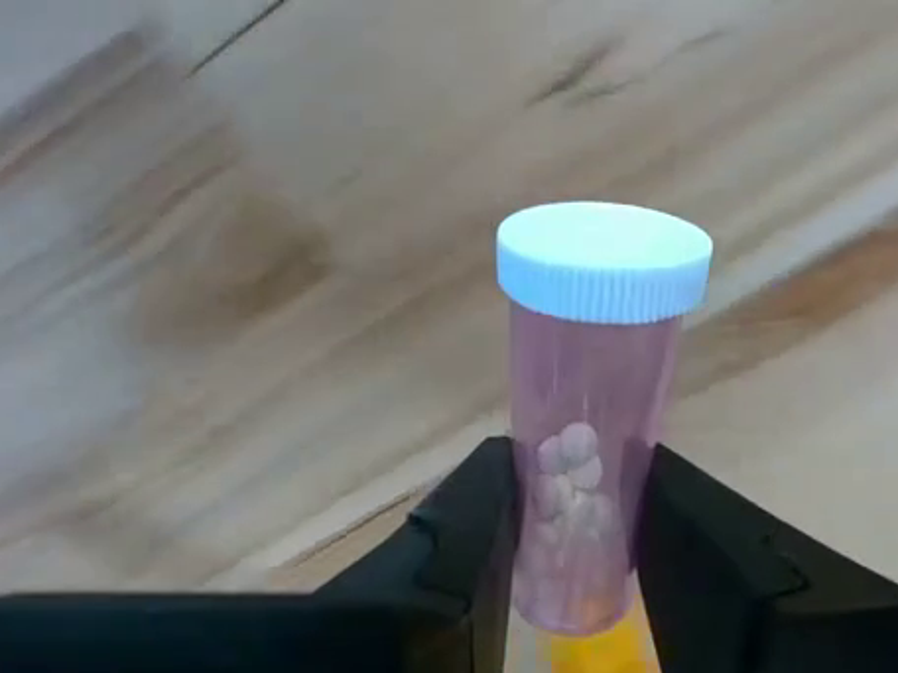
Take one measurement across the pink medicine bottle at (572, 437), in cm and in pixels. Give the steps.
Physical size ~ 6.5 cm
Endpoints: (541, 626), (611, 204)
Size in the image = sqrt((611 - 541)**2 + (626 - 204)**2) = 428 px
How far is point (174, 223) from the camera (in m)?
0.10
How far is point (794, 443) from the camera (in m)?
0.14
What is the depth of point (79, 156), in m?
0.09
